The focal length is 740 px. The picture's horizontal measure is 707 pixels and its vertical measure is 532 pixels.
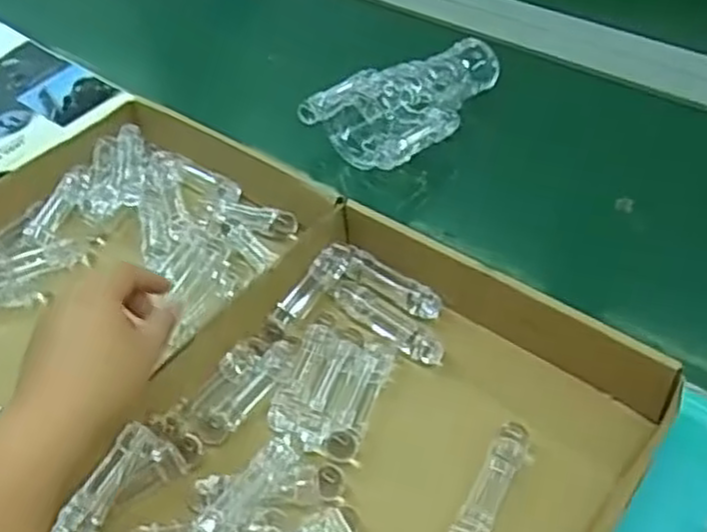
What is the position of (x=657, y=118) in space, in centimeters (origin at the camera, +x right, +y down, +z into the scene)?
(39.6, -19.2, 97.1)

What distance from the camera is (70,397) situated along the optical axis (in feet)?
1.311

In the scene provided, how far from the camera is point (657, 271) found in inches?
40.66

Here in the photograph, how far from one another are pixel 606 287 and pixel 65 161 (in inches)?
30.72

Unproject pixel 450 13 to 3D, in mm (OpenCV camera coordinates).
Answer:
(136, -351, 1038)

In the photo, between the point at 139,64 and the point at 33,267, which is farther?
the point at 139,64

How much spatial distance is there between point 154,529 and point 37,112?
0.528m

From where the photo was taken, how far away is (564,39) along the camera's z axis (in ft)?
3.285

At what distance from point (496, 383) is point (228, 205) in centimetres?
28.1

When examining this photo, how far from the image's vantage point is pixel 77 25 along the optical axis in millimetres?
1133

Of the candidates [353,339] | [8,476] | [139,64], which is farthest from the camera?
[139,64]

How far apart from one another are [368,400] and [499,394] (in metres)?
0.090

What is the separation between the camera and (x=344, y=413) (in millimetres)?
497

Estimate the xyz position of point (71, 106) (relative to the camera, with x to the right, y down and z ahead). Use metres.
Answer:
(-0.306, -0.173, 0.808)

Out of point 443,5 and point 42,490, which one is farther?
point 443,5

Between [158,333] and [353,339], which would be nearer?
[158,333]

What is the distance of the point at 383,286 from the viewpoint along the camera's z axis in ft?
1.889

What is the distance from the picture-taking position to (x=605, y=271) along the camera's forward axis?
108.8 centimetres

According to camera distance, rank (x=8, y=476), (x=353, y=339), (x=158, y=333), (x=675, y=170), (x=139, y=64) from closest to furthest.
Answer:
1. (x=8, y=476)
2. (x=158, y=333)
3. (x=353, y=339)
4. (x=675, y=170)
5. (x=139, y=64)

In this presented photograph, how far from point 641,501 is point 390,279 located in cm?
23.6

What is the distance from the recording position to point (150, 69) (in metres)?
1.149

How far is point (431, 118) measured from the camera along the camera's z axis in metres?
0.678

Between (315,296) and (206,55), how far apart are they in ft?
2.154
